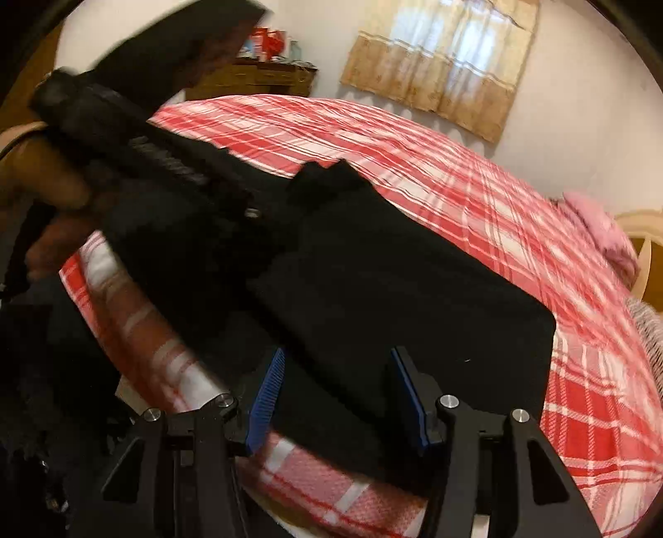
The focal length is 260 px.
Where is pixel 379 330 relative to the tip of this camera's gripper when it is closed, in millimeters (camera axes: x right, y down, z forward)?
(24, -10, 10)

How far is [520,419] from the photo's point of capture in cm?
6.2

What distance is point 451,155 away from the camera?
0.628m

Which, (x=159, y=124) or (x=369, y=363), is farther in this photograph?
(x=159, y=124)

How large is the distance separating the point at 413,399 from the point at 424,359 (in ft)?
0.172

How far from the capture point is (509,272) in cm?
21.8

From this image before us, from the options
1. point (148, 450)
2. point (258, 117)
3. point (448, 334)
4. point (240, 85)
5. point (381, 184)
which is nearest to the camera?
point (148, 450)

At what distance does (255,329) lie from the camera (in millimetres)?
128

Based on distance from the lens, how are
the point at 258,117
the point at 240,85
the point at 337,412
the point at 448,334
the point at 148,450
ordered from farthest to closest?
the point at 240,85 → the point at 258,117 → the point at 448,334 → the point at 337,412 → the point at 148,450

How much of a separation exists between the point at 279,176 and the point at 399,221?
12.6cm

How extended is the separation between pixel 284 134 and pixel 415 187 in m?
0.233

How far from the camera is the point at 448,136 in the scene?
1.837 meters

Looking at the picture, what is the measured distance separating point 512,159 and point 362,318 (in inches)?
95.56

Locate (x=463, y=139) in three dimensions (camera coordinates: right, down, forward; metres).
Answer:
(1.153, -1.285, 1.787)

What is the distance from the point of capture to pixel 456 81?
146.1cm

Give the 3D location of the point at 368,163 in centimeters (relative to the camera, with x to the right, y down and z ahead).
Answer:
(5.1, -17.8, 34.3)

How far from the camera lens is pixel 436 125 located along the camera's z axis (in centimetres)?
182.8

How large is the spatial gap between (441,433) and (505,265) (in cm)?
22.7

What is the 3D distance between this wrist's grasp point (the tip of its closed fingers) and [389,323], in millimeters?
36

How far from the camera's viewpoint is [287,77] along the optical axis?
1647 mm

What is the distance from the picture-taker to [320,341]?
5.01 inches

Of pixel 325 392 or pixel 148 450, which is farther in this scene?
pixel 325 392

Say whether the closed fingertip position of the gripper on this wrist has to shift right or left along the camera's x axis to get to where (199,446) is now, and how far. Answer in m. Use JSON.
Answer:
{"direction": "left", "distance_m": 0.041}

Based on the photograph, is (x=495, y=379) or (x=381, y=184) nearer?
(x=495, y=379)

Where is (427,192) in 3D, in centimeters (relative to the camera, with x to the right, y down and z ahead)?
(12.8, -12.4, 31.6)

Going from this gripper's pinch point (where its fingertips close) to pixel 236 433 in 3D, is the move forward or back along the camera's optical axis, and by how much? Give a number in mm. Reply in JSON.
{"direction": "back", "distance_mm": 63}

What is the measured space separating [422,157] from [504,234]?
0.271 meters
